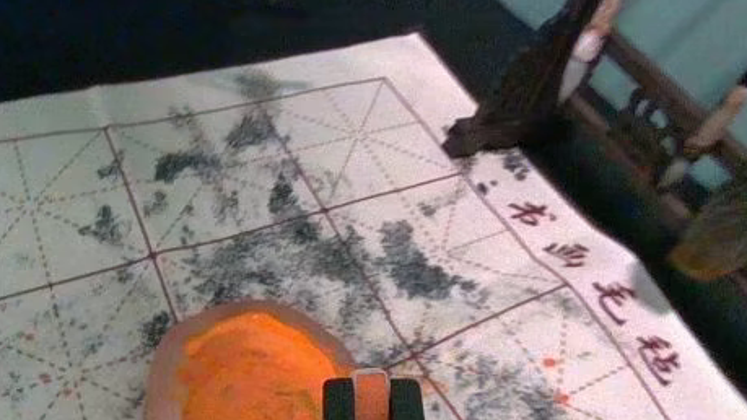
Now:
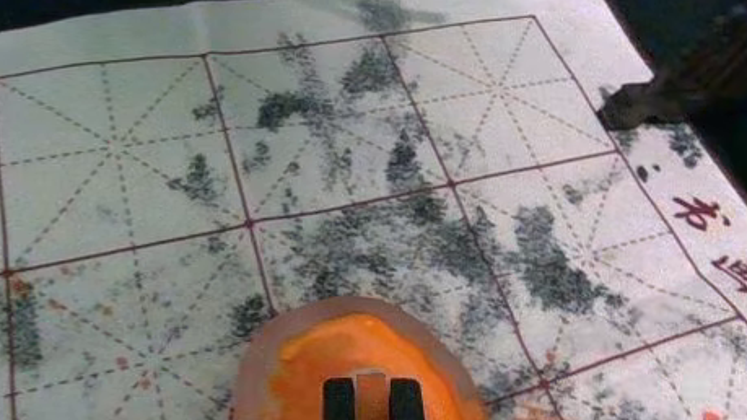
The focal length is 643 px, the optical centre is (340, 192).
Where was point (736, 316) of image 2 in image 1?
[564, 284]
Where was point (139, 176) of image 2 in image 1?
[52, 227]
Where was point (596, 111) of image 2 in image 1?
[441, 145]
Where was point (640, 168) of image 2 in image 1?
[480, 184]
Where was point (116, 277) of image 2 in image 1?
[35, 310]
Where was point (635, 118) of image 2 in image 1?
[472, 146]
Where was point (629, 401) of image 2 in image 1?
[483, 358]
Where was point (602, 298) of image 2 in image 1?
[458, 285]
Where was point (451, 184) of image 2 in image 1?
[324, 210]
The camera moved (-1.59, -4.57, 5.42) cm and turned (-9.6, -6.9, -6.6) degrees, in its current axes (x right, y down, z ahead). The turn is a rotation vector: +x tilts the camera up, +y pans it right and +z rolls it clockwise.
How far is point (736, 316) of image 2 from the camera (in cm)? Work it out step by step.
Match in image 1: (564, 284)
Lens distortion: small
Corrected for the turn = (564, 284) rotated by (9.6, 6.9, 6.6) degrees = (645, 208)
Shift in y = 208 - 316 = -108 px
Pixels from centre = 208 - 192 = 16 px
Depth = (focal length · move down - pixels from centre · move ahead) / shift = (643 · (-4.57) - 16 · 5.42) / (-108) = (-2938.51 - 86.72) / (-108) = -3025.23 / (-108) = 28.0 cm
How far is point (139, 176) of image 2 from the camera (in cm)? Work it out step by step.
Match in image 1: (52, 227)
Lens distortion: small
Corrected for the turn = (52, 227) rotated by (9.6, 6.9, 6.6) degrees = (143, 92)
Shift in y = 92 - 176 = -84 px
Pixels from centre = 92 - 192 = -100 px
Depth = (focal length · move down - pixels from centre · move ahead) / shift = (643 · (-4.57) - (-100) · 5.42) / (-84) = (-2938.51 - (-542)) / (-84) = -2396.51 / (-84) = 28.5 cm
